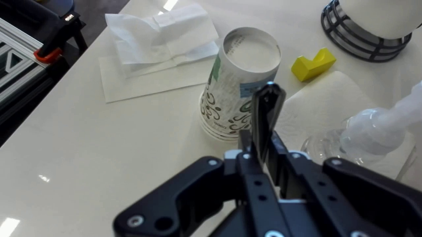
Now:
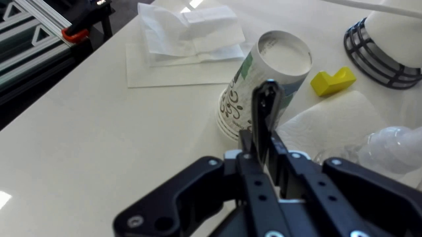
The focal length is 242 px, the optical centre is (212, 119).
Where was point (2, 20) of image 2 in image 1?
out of view
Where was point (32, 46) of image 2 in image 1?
[6, 73]
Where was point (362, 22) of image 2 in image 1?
[337, 0]
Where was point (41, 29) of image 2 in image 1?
[13, 54]
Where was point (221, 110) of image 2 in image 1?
[202, 112]
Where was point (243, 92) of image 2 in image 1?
[218, 94]
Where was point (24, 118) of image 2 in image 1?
[5, 151]
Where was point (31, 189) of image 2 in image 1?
[22, 221]
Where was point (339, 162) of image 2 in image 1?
on the gripper
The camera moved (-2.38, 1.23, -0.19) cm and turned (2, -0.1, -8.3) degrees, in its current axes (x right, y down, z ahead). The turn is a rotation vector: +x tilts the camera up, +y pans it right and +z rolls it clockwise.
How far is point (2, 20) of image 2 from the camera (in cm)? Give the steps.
Match in image 1: out of view, so can't triangulate
Depth ≈ 42.2 cm
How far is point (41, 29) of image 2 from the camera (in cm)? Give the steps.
Match in image 1: (13, 54)
Lens distortion: small
Without the rotation = (13, 54) rotated by (-2, 0.1, 8.3) degrees = (27, 35)
Disparity in x = 27 - 41 = -14 px
Pixels from centre = 27 - 212 = -185 px
Depth = (focal length · move right - pixels from centre · move ahead) / disparity = (242 · (-2.38) - (-185) · (-0.19)) / (-14) = (-575.96 - 35.15) / (-14) = -611.11 / (-14) = 43.7 cm
